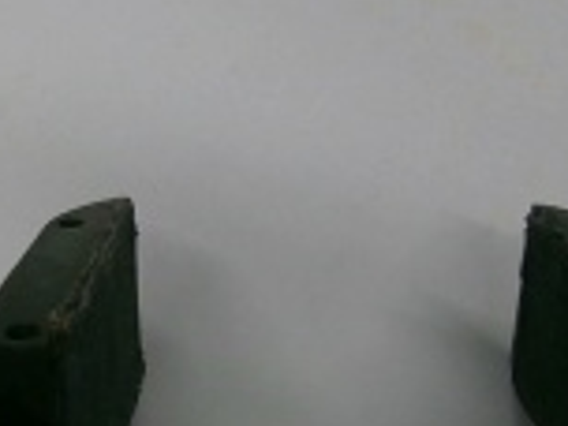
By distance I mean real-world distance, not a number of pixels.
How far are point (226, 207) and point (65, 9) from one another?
0.050 metres

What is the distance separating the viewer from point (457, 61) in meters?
0.140

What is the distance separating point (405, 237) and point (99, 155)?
0.160 feet

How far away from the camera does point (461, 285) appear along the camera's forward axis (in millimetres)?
117

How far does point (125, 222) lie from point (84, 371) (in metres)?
0.023

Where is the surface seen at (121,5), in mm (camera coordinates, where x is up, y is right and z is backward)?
(36, -29, -143)

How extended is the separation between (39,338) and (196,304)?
0.167ft

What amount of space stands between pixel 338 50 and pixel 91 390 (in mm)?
86

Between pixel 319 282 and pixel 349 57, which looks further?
pixel 349 57

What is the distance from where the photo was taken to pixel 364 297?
0.115 m

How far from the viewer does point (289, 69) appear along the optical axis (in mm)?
137

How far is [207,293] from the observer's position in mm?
114

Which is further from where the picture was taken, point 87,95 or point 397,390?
point 87,95

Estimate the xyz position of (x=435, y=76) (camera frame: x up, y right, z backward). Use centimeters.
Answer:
(2.3, 2.5, -13.8)

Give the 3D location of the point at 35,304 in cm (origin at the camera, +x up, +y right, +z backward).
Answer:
(-0.8, -2.1, -6.8)

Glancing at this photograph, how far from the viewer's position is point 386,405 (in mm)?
107

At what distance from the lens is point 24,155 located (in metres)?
0.125

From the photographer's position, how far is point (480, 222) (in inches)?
4.84

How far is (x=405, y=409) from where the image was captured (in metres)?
0.107

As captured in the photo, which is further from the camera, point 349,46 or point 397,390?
point 349,46
